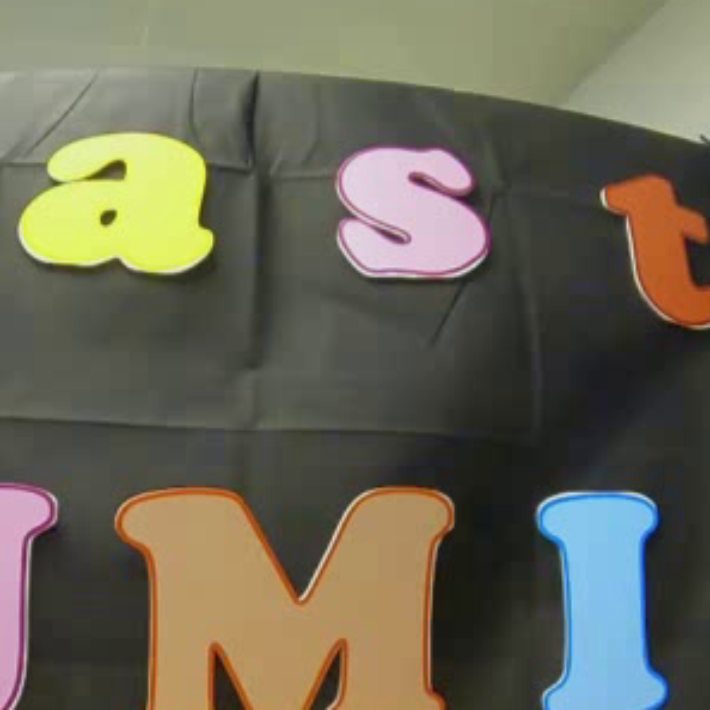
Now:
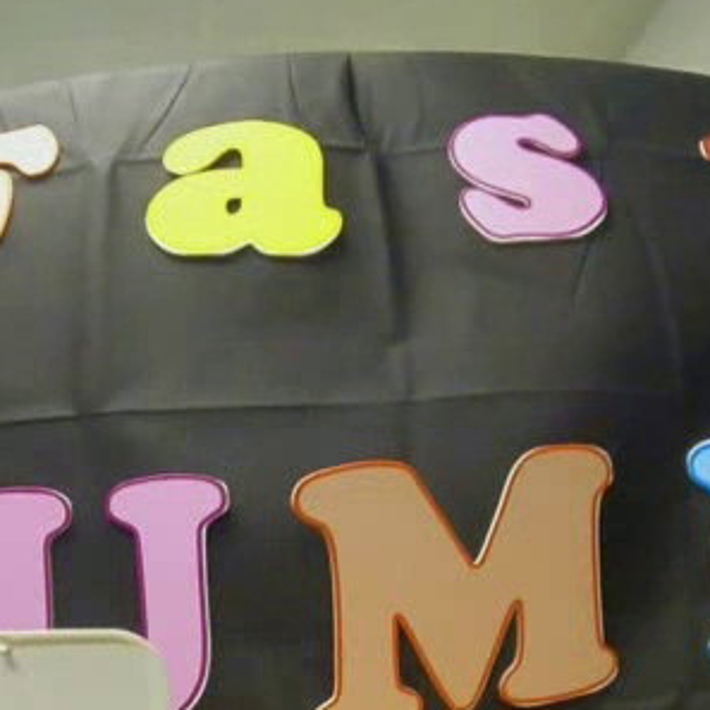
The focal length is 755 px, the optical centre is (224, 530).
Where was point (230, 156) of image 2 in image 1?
[114, 167]
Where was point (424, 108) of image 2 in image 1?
[321, 134]
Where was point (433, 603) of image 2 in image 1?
[254, 636]
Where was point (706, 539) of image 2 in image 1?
[548, 593]
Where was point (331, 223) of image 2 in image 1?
[202, 243]
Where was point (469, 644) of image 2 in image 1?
[289, 679]
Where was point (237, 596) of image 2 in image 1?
[58, 611]
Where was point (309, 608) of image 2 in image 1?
[127, 630]
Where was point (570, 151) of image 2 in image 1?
[461, 190]
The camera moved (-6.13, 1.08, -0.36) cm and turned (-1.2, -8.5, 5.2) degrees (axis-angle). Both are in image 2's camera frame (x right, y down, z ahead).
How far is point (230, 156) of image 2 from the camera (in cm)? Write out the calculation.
Match in image 1: (114, 167)
Lens distortion: too large to triangulate
Estimated depth ≈ 83.1 cm
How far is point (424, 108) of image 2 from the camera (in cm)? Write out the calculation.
Match in image 1: (321, 134)
Lens distortion: too large to triangulate
Estimated depth ≈ 80.1 cm
